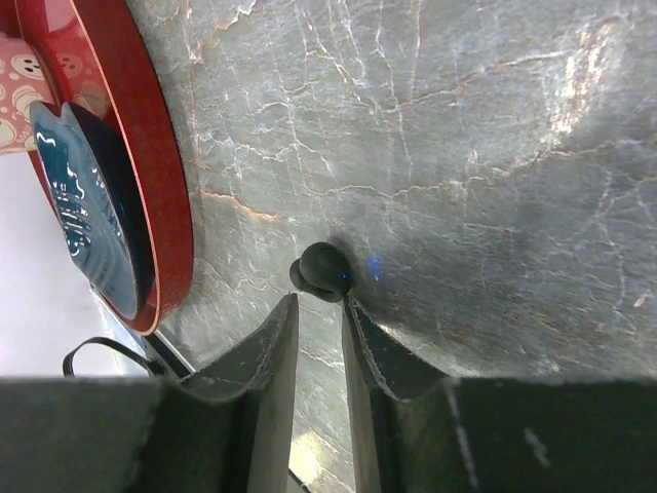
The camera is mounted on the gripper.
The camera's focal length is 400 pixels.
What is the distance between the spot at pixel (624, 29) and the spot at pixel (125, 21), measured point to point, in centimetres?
20.4 centimetres.
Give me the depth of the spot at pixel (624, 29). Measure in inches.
2.7 inches.
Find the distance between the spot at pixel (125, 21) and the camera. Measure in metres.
0.190 metres.
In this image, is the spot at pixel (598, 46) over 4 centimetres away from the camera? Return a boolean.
True
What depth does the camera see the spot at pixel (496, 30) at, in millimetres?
84 millimetres.
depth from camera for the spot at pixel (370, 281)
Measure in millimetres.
140 millimetres.
